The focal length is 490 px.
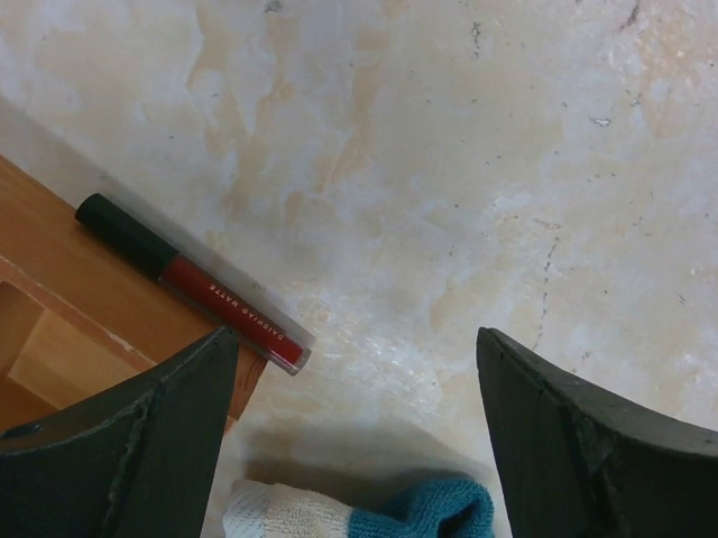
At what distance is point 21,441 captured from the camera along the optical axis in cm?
6.0

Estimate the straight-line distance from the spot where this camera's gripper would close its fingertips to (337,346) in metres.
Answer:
0.055

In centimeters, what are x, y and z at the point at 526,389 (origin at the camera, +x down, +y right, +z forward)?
(2.5, 3.5, 10.2)

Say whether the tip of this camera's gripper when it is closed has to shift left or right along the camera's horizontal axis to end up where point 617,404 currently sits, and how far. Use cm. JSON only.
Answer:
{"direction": "right", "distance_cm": 4.7}

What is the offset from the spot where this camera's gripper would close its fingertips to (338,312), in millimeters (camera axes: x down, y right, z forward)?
(-2, -7, 48)

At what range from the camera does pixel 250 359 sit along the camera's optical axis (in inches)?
7.51

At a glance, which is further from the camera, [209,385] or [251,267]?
[251,267]

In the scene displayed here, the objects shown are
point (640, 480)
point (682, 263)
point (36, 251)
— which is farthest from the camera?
point (682, 263)

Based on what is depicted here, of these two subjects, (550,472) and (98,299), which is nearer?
(550,472)

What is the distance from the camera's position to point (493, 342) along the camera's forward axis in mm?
126

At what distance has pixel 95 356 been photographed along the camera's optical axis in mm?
208

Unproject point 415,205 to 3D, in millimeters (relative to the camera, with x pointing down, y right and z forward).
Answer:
(-24, 21, 181)

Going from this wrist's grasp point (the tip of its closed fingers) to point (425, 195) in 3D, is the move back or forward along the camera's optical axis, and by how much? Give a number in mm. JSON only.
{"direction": "forward", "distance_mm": 30}

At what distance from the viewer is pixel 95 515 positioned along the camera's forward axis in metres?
0.068

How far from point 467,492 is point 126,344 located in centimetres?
14.9

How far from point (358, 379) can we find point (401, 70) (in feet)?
0.404

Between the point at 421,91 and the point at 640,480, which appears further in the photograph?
the point at 421,91

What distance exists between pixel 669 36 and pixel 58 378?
271 millimetres

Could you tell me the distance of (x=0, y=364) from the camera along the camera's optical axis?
0.196m

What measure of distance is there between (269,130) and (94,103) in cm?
6.6

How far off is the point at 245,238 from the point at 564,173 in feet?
0.398

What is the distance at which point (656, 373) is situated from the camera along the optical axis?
0.195m

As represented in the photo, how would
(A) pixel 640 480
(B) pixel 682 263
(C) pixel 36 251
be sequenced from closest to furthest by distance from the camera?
(A) pixel 640 480
(C) pixel 36 251
(B) pixel 682 263

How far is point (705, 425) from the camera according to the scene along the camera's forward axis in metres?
0.201

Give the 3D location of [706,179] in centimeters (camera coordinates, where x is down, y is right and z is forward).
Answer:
(-3.1, 12.2, 17.0)

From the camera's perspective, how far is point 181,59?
0.170 meters

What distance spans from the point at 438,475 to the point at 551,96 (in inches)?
6.49
